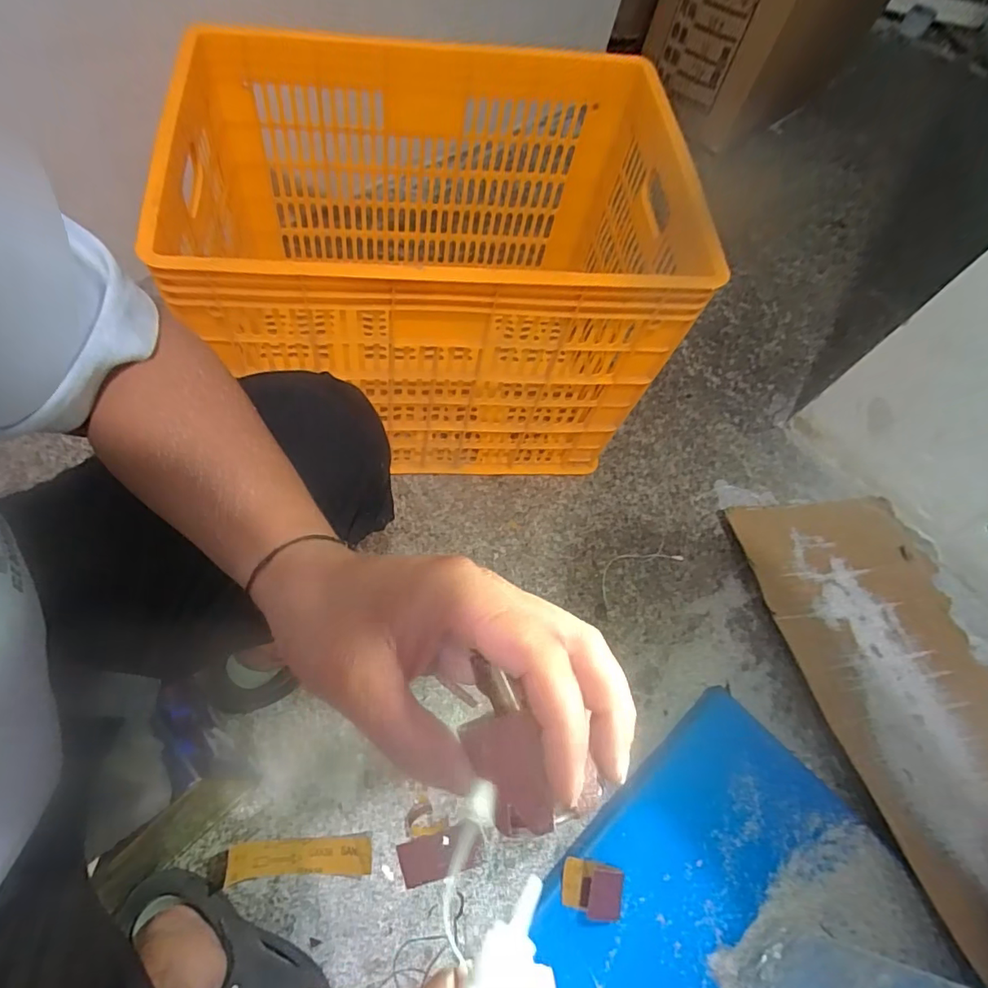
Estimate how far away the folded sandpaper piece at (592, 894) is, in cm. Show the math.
Opposite edges: (594, 860), (594, 922)
True size ≈ 8.2 cm
Size in pixels = 922 - 860 = 62 px
Focal length ≈ 510 px
Depth = focal length · true size / size in pixels = 510 · 8.2 / 62 = 67.5 cm
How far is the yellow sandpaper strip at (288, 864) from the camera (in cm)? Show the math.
Opposite edges: (224, 865), (372, 854)
True size ≈ 20.3 cm
Size in pixels = √((372 - 224)² + (865 - 854)²) = 148 px
Depth = focal length · true size / size in pixels = 510 · 20.3 / 148 = 70.0 cm
